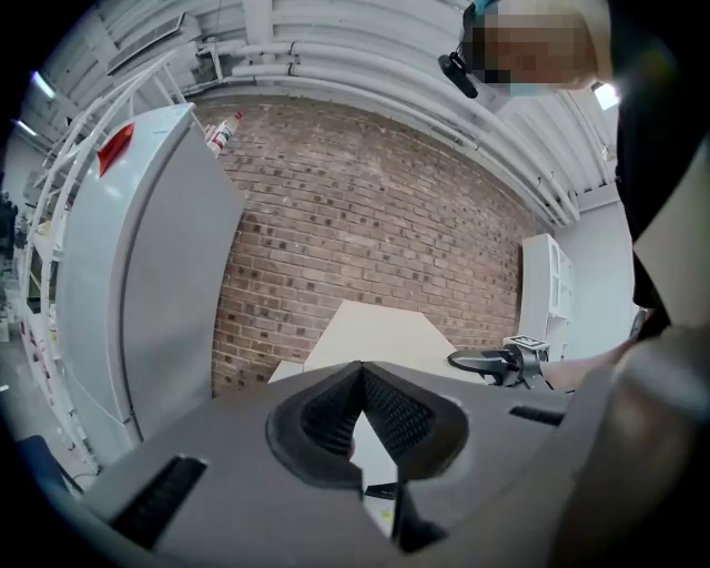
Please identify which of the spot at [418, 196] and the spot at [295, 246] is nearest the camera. spot at [295, 246]
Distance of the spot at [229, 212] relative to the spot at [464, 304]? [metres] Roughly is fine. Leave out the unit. 1.43
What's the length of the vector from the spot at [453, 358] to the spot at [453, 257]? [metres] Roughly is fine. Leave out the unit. 1.00
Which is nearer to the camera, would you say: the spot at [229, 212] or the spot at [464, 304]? spot at [229, 212]
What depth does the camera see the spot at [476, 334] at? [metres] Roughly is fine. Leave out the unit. 1.05
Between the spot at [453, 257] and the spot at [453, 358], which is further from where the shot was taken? spot at [453, 257]
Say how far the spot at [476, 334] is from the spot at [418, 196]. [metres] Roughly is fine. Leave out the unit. 1.05
